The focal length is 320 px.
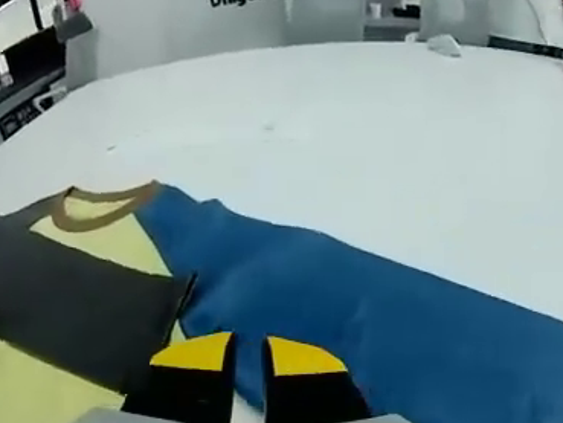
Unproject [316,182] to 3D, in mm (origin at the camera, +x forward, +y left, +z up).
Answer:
(296, -33, 26)

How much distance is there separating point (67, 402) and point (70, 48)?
7.803ft

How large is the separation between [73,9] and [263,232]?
2.649 metres

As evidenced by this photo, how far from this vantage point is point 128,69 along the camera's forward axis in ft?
7.646

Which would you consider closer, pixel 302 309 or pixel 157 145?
pixel 302 309

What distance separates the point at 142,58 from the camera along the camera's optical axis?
2294mm

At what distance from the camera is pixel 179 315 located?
0.572 feet

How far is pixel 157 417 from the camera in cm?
5.7

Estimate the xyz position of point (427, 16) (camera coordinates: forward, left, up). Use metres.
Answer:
(1.492, -0.897, 1.105)

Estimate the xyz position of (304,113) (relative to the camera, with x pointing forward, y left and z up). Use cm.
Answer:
(42.3, -3.3, 13.2)

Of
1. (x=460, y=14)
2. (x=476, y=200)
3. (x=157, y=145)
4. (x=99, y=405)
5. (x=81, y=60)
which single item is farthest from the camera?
(x=81, y=60)

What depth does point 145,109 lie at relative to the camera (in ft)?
1.764

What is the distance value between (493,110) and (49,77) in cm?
262.8

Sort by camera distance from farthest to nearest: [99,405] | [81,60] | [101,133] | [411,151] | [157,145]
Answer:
1. [81,60]
2. [101,133]
3. [157,145]
4. [411,151]
5. [99,405]

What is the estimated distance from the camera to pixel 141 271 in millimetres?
222

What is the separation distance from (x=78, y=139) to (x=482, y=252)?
1.943 ft

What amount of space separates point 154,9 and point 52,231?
2535 millimetres

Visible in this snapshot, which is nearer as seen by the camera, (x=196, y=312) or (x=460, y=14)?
(x=196, y=312)

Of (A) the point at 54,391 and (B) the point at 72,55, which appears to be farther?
(B) the point at 72,55

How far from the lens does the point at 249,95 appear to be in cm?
51.3

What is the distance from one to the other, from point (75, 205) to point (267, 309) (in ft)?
0.832

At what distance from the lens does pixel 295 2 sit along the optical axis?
5.140 ft

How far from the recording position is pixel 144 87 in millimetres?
686
